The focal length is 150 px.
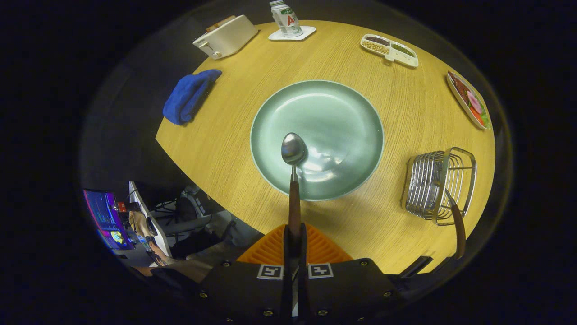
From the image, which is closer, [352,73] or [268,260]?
[268,260]

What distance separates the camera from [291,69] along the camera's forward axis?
25.4 centimetres

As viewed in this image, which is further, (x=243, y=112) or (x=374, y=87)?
(x=243, y=112)

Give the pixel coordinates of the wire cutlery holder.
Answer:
[439, 185]

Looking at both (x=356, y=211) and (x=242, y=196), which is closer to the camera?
(x=356, y=211)

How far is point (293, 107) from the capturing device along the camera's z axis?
24.0cm

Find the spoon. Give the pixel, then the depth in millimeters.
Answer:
(293, 181), 187 millimeters

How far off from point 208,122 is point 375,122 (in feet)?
1.167

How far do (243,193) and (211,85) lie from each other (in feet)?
1.150

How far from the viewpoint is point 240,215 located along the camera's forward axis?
27.0 centimetres

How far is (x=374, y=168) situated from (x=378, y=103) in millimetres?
143

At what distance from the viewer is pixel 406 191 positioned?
0.554 ft

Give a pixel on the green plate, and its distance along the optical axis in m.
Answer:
(360,112), 0.205 m

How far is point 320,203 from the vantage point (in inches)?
8.97

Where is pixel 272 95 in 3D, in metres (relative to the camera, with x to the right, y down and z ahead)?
(-0.033, -0.144, 0.224)

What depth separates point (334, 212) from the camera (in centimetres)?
22.1

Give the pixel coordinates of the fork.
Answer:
(458, 225)

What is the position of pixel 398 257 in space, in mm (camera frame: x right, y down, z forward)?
(208, 198, 177)

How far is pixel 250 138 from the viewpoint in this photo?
9.04 inches

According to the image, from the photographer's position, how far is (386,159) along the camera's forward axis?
20.3 centimetres

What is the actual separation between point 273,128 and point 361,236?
0.857 feet
